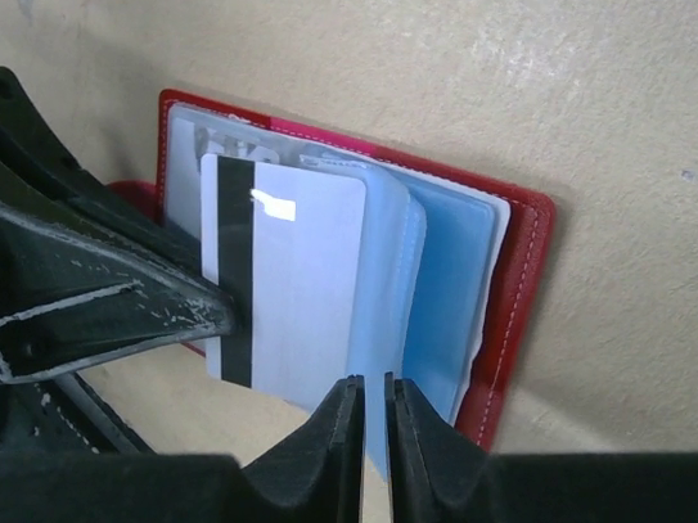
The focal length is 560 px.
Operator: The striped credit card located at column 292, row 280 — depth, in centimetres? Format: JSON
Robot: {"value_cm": 18.2}
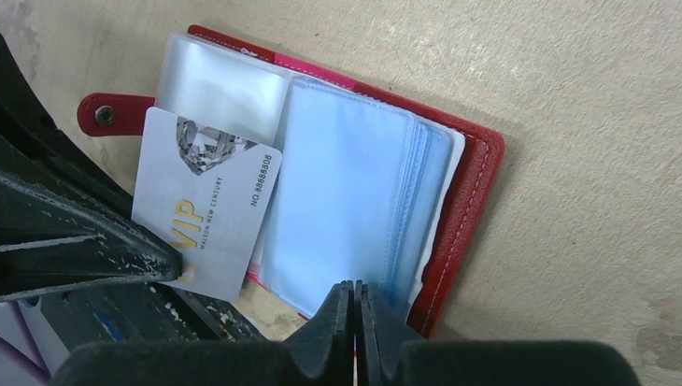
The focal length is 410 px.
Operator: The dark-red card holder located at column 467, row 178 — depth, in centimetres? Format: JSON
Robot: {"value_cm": 12.8}
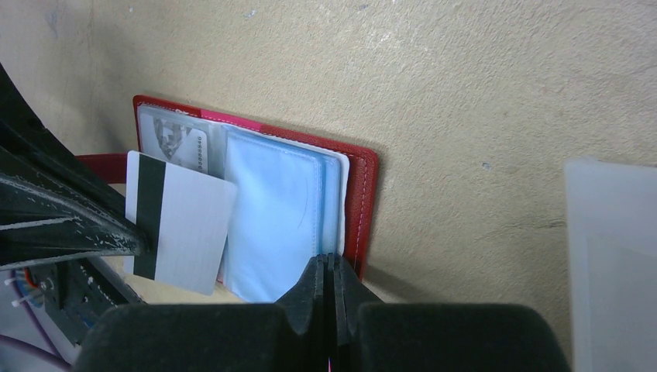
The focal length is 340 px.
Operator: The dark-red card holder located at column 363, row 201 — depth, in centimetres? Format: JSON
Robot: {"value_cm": 13.9}
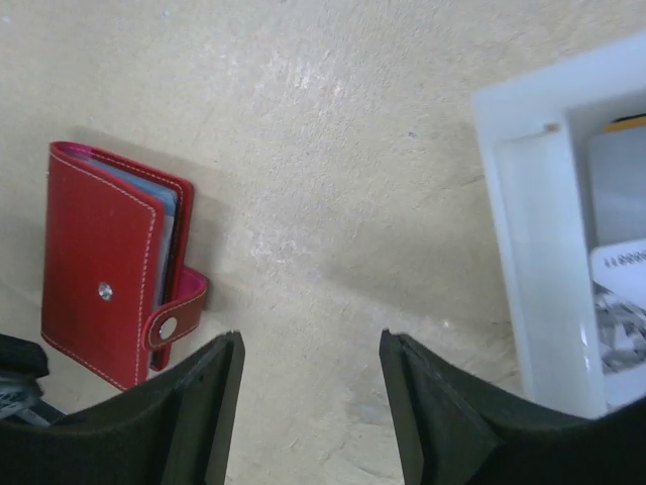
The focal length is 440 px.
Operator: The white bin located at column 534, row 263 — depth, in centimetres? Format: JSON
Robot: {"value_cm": 12.4}
